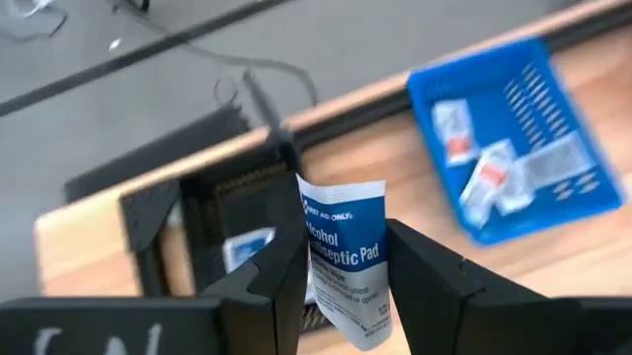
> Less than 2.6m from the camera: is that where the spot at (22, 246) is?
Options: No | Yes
Yes
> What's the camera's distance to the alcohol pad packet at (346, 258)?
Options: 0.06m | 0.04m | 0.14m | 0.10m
0.10m
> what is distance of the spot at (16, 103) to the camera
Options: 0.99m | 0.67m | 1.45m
1.45m
